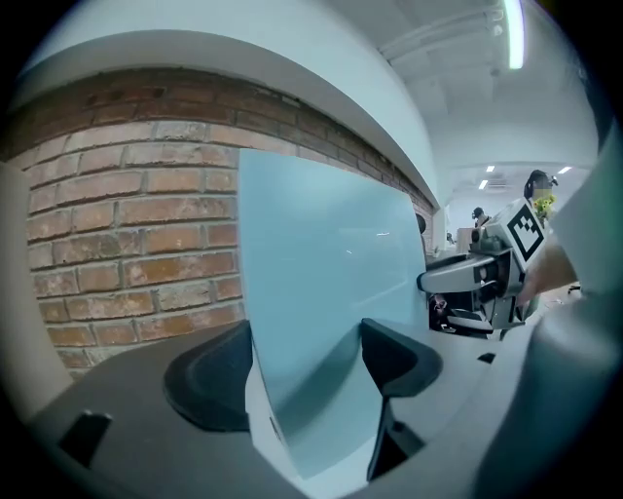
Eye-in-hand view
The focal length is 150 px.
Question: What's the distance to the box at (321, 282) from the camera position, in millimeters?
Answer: Roughly 89 mm

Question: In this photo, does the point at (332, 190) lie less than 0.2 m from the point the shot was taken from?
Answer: Yes

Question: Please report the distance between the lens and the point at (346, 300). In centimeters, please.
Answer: Roughly 9.5 cm

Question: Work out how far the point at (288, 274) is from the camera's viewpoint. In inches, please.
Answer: Roughly 3.2 in

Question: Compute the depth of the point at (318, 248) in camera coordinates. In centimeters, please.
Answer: Roughly 9.2 cm

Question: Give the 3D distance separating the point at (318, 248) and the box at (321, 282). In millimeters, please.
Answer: Roughly 21 mm

